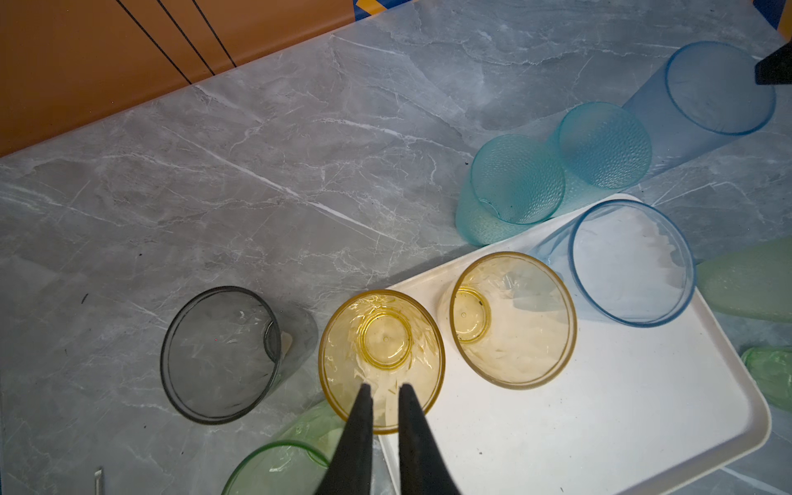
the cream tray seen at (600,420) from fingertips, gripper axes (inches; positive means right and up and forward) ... [9.0, -7.9, 4.7]
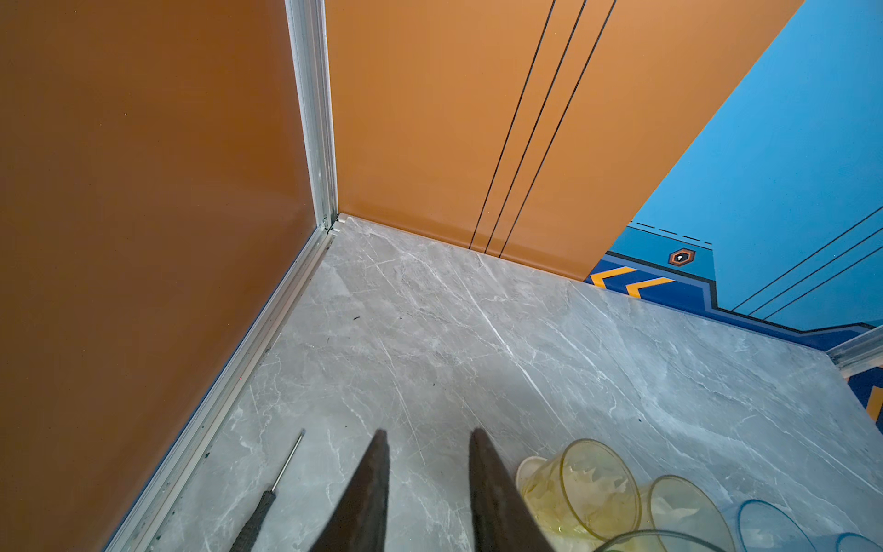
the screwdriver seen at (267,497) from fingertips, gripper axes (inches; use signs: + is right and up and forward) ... [-7.5, -11.9, 6.2]
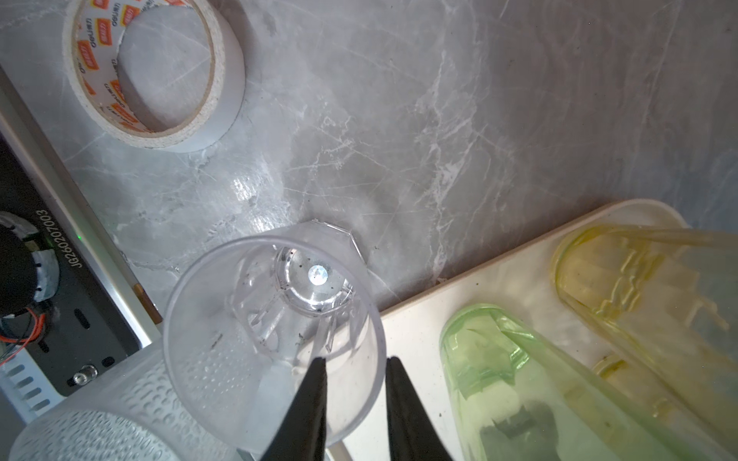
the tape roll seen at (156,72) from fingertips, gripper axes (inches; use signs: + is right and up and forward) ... [-5.1, 3.7, 5.1]
